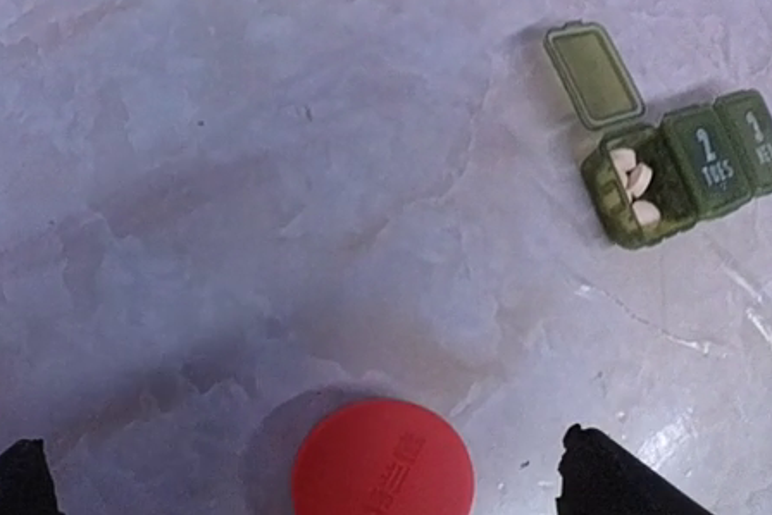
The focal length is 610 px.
In this image, how far are the gripper's fingertips from the lid @ x=385, y=474? Roughly is fine. Answer: Estimated at 7 centimeters.
